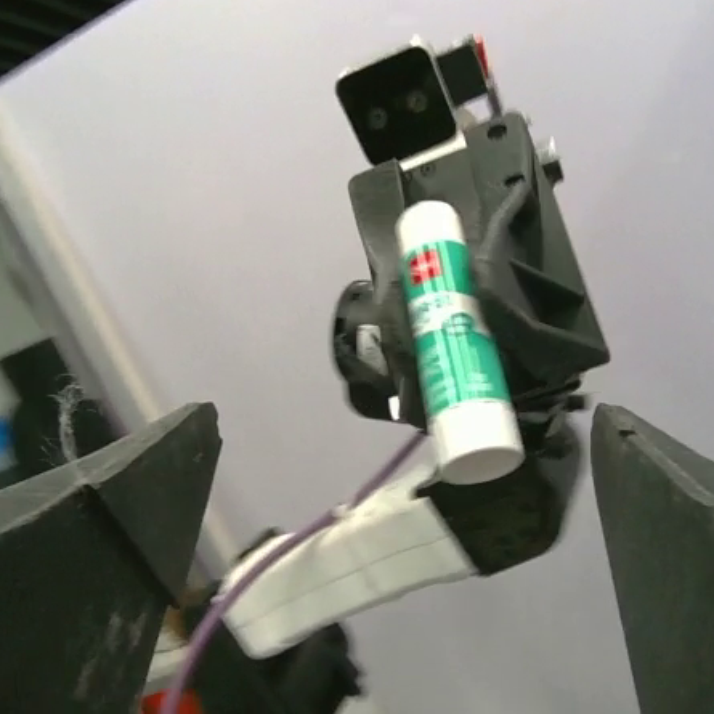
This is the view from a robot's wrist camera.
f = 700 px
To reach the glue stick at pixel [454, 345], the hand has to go right.
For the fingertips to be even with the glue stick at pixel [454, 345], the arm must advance 2 centimeters.
